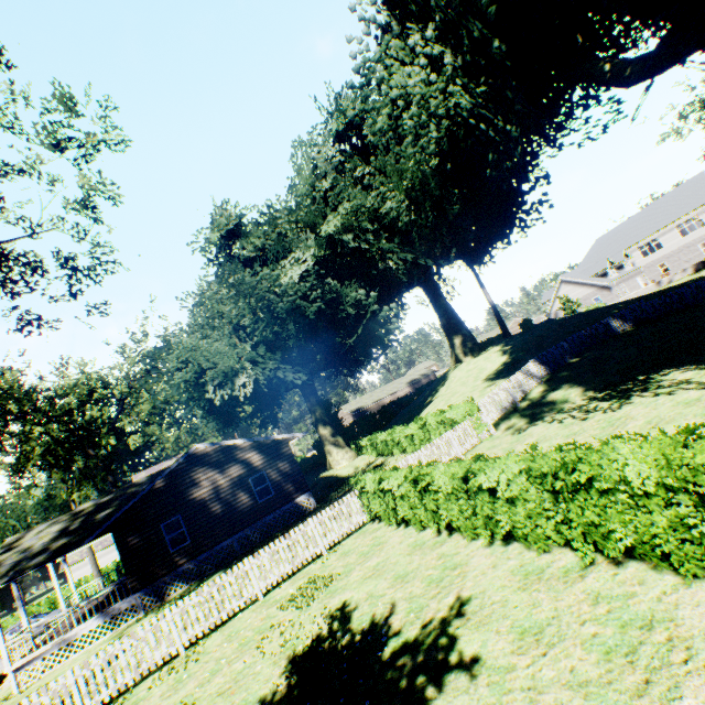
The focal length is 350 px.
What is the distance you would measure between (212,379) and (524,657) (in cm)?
2707

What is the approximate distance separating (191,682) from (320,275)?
925 inches

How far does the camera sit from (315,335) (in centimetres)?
3028

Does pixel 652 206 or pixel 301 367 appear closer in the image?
pixel 301 367

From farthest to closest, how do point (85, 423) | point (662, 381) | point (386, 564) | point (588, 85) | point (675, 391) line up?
1. point (85, 423)
2. point (588, 85)
3. point (662, 381)
4. point (675, 391)
5. point (386, 564)

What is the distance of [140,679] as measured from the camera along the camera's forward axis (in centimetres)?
1045

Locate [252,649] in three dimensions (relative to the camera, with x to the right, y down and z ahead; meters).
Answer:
(-2.51, 7.47, 8.88)

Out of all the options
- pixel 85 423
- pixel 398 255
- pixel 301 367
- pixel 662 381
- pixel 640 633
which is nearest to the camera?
pixel 640 633

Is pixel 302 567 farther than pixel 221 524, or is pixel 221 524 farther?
pixel 221 524

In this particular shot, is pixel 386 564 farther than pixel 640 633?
Yes

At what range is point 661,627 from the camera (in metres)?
4.39

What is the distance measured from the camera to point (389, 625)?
7105mm

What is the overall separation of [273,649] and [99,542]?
55162 millimetres

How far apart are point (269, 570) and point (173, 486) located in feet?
34.9

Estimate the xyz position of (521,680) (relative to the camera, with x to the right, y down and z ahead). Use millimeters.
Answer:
(2215, 4293, 4617)

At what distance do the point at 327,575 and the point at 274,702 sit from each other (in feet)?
14.7

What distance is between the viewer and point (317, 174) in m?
28.7

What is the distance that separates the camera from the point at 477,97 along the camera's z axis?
11977 mm

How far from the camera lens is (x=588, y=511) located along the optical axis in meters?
5.62

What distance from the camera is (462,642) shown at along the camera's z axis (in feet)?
18.8

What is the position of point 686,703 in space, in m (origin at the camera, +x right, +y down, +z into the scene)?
(3.35, 3.52, 3.53)

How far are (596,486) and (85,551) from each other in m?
62.8

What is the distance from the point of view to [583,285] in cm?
5247
